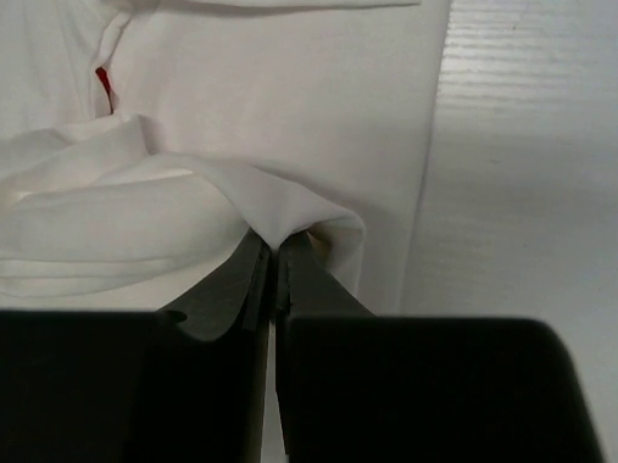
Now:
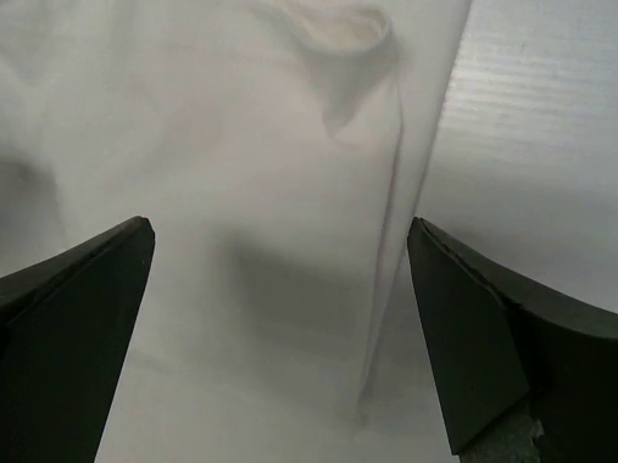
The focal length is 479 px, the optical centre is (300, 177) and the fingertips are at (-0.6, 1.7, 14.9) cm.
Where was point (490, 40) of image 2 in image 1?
[476, 24]
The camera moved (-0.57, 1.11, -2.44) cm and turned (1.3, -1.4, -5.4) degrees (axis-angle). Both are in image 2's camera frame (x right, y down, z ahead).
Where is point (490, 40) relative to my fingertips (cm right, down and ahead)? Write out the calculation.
Same point in image 1: (476, 24)
Lens distortion: small
With the camera's turn undone = (476, 24) rotated by (-1.3, 1.4, 5.4) degrees = (501, 52)
Parallax in y = 52 − 40 = 12 px
Pixels from centre = 52 − 177 = -125 px
Depth = (focal length × move down − pixels from centre × move ahead) ÷ parallax = (479 × 1.11 − (-125) × (-2.44)) ÷ 12 = (531.69 − 305) ÷ 12 = 226.69 ÷ 12 = 18.9 cm
Right of the camera = (x − centre x) × depth ÷ focal length = (490 − 300) × 18.9 ÷ 479 = 7.5 cm
Down from the camera = (y − centre y) × depth ÷ focal length = (40 − 177) × 18.9 ÷ 479 = -5.4 cm
Offset = (right, down, depth) − fingertips = (7.5, -5.4, 18.9) − (-0.6, 1.7, 14.9) = (8.1, -7.1, 4.0) cm
Would closing now pinch that exact spot? no
